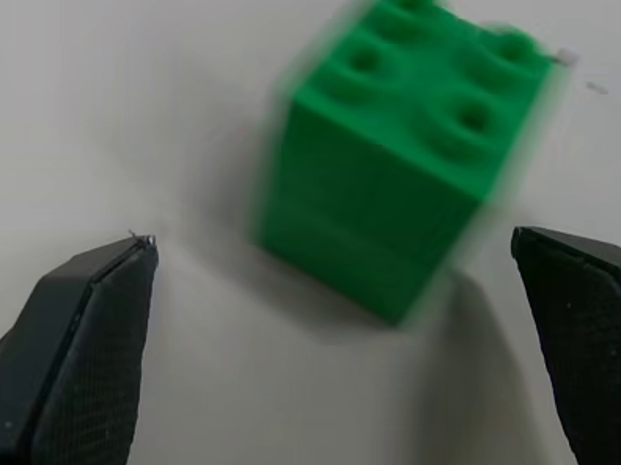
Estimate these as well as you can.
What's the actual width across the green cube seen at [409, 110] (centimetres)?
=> 3.2 centimetres
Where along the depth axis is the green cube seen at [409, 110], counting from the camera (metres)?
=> 0.088 metres
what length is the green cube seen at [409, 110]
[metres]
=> 0.049 metres
